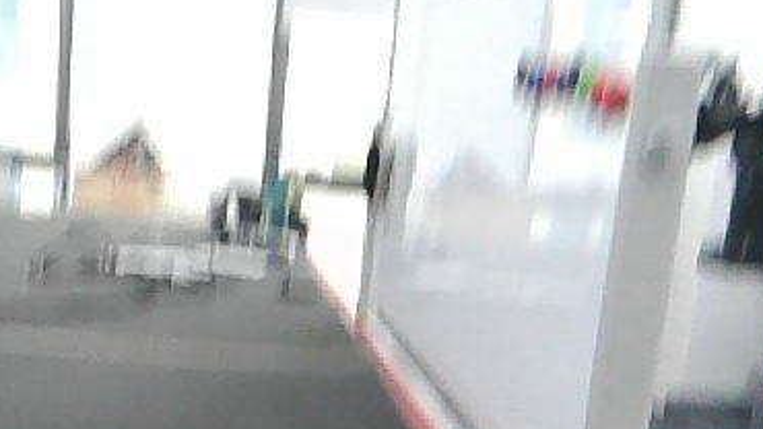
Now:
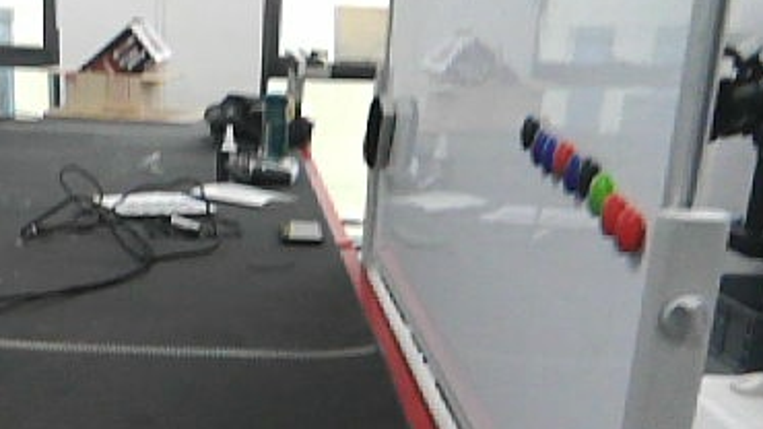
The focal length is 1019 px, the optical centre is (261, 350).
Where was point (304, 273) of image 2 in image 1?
[299, 318]
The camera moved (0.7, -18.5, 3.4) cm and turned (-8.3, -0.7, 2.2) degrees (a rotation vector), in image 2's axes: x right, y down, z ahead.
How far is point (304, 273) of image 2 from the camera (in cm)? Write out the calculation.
Match in image 1: (299, 318)
Lens distortion: small
Corrected for the turn = (299, 318) rotated by (8.3, 0.7, -2.2) degrees = (308, 167)
Disparity in y = 167 - 273 = -106 px
Pixels from centre = 167 - 350 = -183 px
Depth = (focal length * move down - pixels from centre * move ahead) / disparity = (1019 * (-18.5) - (-183) * 3.4) / (-106) = (-18851.5 - (-622.2)) / (-106) = -18229.3 / (-106) = 172.0 cm
